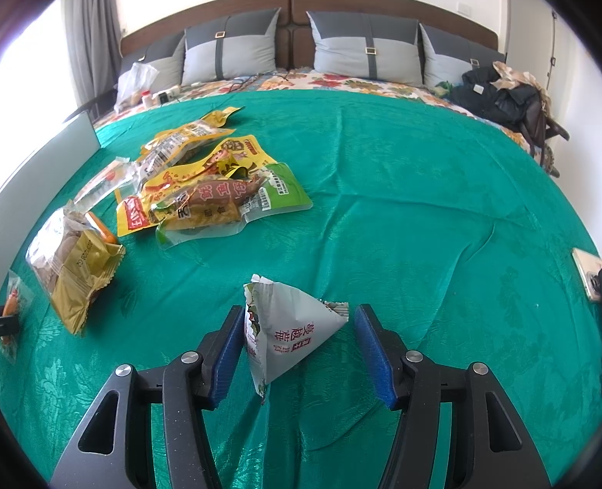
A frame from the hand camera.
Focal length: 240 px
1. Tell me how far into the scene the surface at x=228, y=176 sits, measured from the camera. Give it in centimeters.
19.4 centimeters
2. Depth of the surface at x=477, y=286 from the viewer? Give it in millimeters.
129 millimeters
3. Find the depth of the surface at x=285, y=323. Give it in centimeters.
9.5 centimeters
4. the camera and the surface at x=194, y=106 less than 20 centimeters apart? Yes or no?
No
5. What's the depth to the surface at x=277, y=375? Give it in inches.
3.7 inches
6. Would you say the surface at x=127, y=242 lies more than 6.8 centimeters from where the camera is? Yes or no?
Yes
